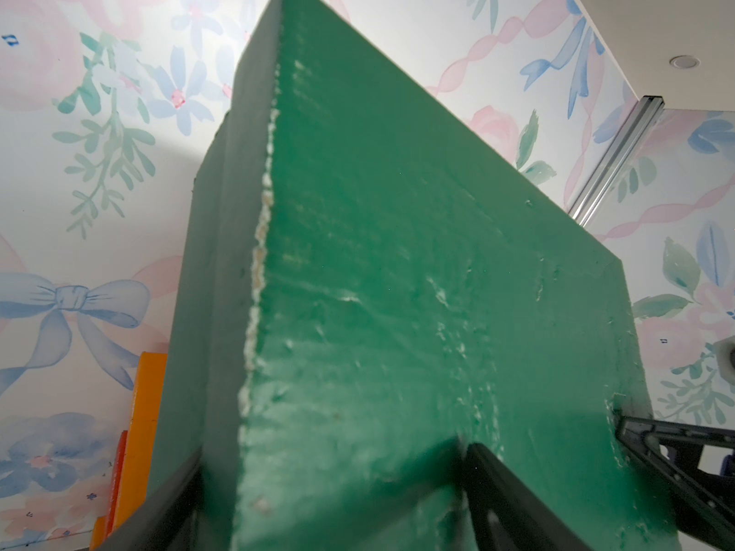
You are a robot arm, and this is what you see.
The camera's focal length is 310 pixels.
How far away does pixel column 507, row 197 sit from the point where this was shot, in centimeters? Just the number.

14.6

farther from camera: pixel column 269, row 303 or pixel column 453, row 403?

pixel column 453, row 403

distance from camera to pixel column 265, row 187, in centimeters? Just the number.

6.4

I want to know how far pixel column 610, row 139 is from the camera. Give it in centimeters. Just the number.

63.4

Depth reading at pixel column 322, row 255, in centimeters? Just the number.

7.0

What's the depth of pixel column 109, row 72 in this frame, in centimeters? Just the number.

26.1

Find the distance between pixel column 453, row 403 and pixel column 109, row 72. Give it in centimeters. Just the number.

36.7

